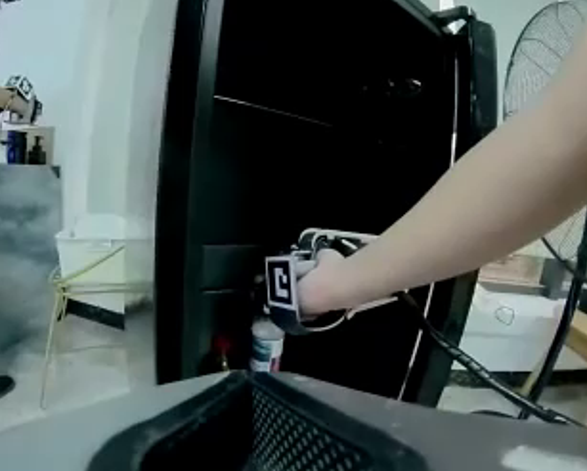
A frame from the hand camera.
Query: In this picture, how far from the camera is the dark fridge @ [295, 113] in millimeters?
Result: 346 mm
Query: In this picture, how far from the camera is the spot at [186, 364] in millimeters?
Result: 207 mm
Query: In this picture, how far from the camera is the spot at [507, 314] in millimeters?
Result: 1114 mm
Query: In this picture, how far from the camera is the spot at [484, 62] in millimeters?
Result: 326 mm
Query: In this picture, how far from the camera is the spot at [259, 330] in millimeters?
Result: 510 mm
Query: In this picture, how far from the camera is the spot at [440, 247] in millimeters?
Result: 214 mm
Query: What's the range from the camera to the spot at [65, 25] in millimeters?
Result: 978 mm
